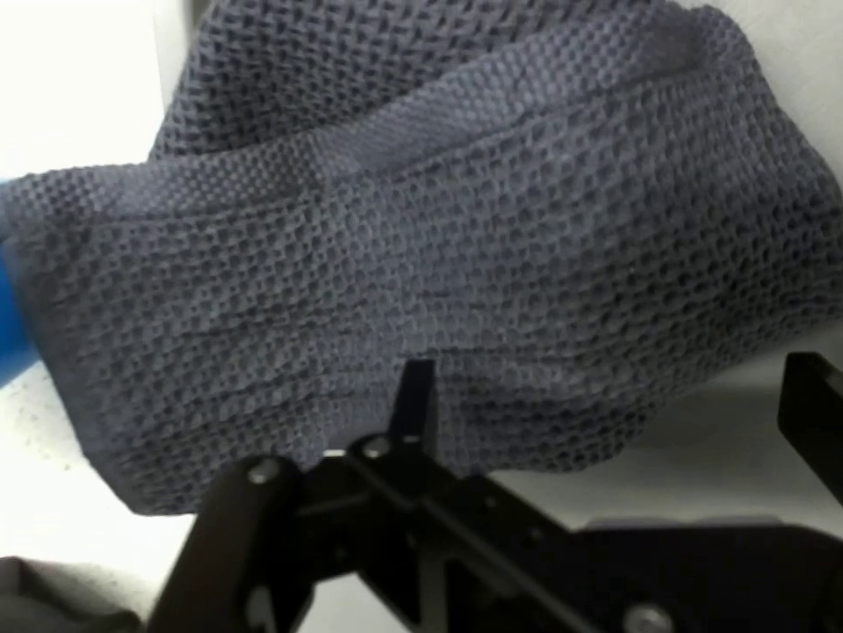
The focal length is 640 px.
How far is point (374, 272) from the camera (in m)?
0.187
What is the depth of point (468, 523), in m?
0.087
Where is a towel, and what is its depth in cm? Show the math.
Position in the image: (484, 264)
Endpoints: (11, 278), (837, 185)
Apparent span = sqrt((837 - 11)^2 + (278 - 185)^2) = 831 px
Actual span: about 22.1 cm
Distance from the camera = focal length * actual span / apparent span = 640 * 22.1 / 831 = 17.0 cm
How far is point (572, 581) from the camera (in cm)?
7.6
